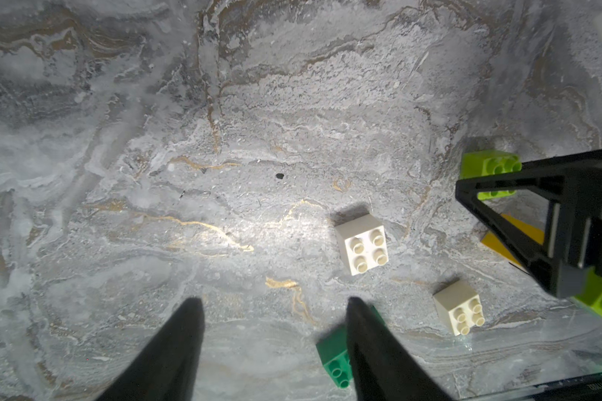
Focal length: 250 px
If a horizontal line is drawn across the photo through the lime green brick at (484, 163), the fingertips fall below it.
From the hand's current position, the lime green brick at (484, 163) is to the right.
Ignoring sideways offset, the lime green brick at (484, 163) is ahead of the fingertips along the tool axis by 113 millimetres.
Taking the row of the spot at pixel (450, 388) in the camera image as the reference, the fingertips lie above it.
